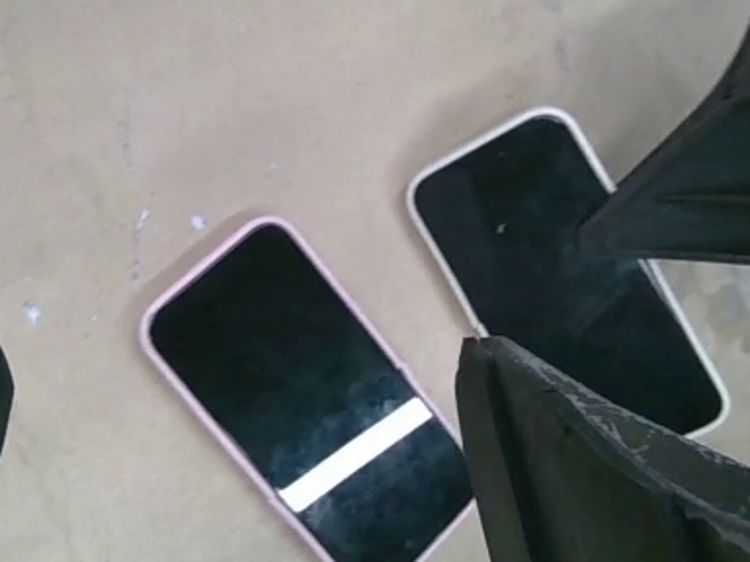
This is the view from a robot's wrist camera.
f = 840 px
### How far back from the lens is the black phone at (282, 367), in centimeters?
That's 32.4 centimeters.

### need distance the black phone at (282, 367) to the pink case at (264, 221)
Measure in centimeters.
Estimated: 5.7 centimeters.

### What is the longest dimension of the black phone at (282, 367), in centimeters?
14.8 centimeters or so.

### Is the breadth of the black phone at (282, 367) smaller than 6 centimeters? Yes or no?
no

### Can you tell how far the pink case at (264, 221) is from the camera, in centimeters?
Approximately 32.8 centimeters.

